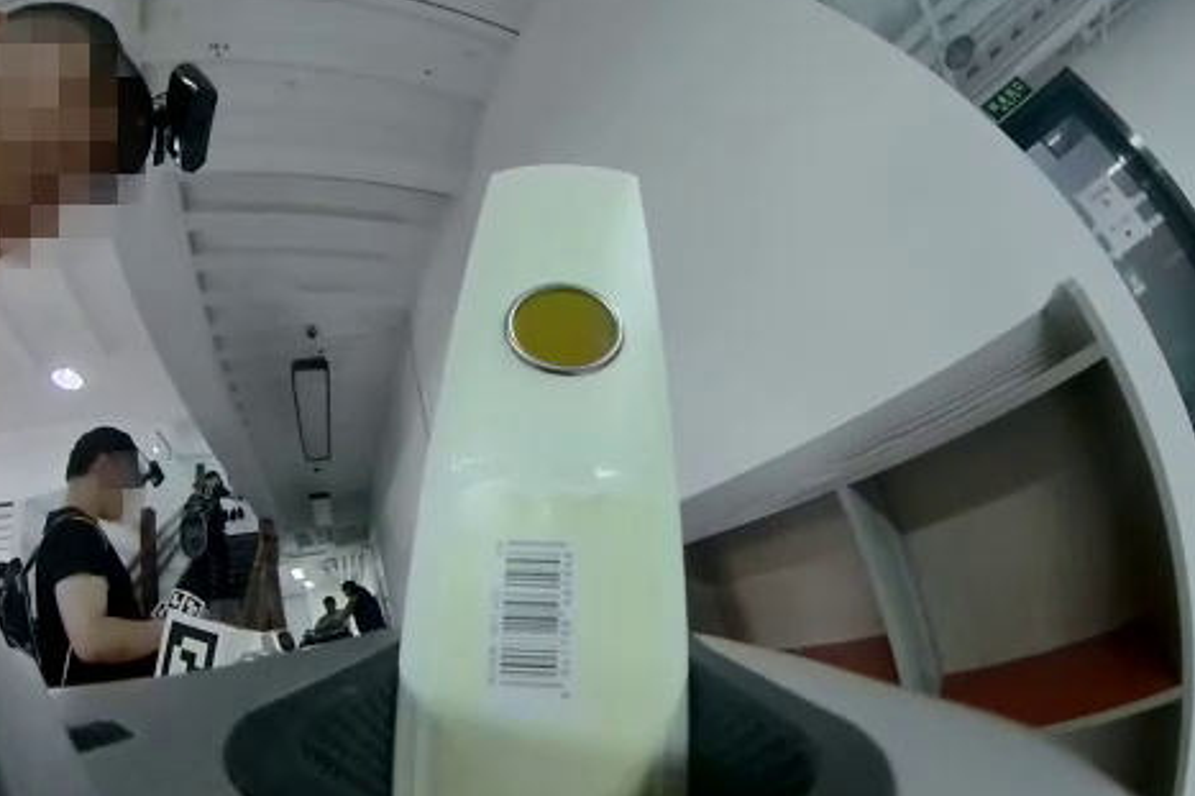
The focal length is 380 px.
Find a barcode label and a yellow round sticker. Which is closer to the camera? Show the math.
Barcode label: at (533, 612), depth ~ 7.7 cm
Yellow round sticker: at (561, 328), depth ~ 10.1 cm
Compare the depths: 7.7 < 10.1
Answer: barcode label
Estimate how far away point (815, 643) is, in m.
0.46
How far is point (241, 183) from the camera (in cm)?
112.4
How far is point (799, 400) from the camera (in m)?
0.46
